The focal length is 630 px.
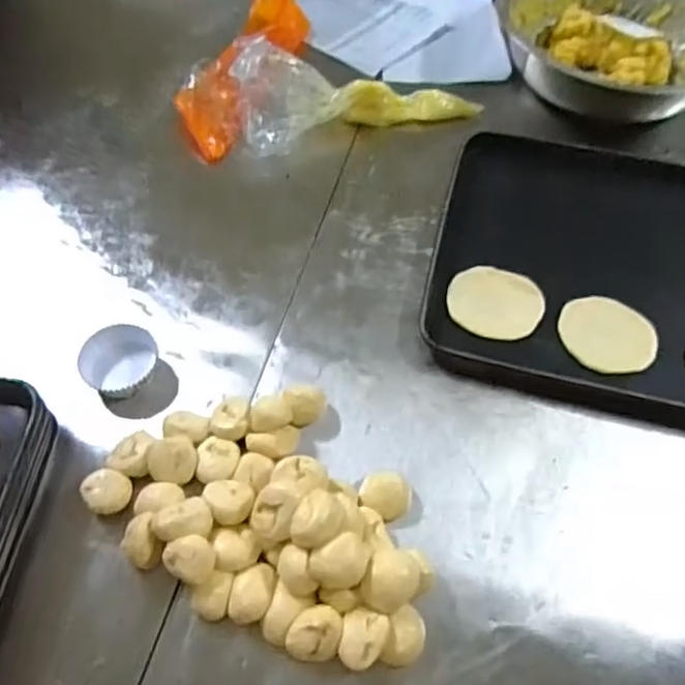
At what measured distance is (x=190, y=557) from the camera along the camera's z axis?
21.81 inches

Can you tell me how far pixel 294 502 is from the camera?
0.571 meters

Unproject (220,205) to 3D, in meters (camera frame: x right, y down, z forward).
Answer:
(-0.168, -0.190, 0.867)

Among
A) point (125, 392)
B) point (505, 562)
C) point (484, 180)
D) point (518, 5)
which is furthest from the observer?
point (518, 5)

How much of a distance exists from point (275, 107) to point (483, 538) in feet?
2.156

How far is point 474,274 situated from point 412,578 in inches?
15.77

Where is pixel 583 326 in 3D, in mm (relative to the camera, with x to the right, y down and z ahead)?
(288, -19, 750)

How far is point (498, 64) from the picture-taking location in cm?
100.9

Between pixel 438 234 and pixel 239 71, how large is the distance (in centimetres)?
38.6

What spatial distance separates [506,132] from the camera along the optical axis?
93.1 centimetres

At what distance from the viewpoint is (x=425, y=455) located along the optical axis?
0.668 m

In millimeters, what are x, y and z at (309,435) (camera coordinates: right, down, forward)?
(-35, 99, 672)

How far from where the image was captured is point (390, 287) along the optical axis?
0.782m

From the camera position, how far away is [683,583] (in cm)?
59.4

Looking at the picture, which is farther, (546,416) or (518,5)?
(518,5)

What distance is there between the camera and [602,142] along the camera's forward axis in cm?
94.2

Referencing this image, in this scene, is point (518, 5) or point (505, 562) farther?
point (518, 5)

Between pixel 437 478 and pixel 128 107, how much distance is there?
0.743m

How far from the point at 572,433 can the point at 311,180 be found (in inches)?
18.98

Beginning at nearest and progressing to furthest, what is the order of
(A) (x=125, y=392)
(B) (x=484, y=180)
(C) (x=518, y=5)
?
(A) (x=125, y=392)
(B) (x=484, y=180)
(C) (x=518, y=5)

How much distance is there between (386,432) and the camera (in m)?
0.683

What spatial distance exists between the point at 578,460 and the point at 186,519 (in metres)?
0.407

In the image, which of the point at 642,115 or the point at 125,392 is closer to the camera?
the point at 125,392
